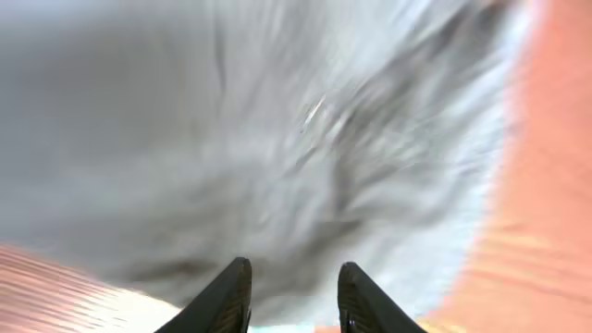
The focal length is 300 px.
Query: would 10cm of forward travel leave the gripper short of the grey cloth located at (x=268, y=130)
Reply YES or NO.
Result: YES
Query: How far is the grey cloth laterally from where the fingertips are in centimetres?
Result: 2.1 to the left
